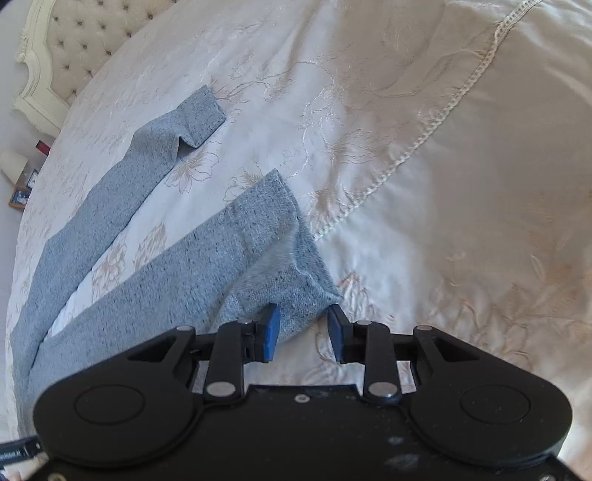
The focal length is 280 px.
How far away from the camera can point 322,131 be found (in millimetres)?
234

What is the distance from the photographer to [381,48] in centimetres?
21.0

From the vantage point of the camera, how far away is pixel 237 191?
9.87 inches

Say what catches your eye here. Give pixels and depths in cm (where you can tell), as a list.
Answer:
- tufted headboard (74, 40)
- cream embroidered bedspread (425, 240): 16.3 cm

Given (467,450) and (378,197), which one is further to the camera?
(378,197)

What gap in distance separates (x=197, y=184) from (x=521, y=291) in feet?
1.00

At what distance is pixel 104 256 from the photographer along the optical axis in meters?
0.31

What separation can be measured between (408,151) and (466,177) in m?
0.05

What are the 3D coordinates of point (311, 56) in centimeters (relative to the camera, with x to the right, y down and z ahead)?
(1.1, -23.1, 27.9)

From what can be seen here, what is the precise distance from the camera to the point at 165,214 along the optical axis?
287mm

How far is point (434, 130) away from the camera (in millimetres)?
170

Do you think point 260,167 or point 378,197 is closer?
point 378,197

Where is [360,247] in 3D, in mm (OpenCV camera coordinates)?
(39, 1, 182)

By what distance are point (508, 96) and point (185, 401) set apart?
0.746 ft

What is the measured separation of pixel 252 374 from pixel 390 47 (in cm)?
30.6

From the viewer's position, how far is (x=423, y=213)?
0.17 meters

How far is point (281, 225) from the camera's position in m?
0.21

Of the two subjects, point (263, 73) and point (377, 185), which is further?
point (263, 73)
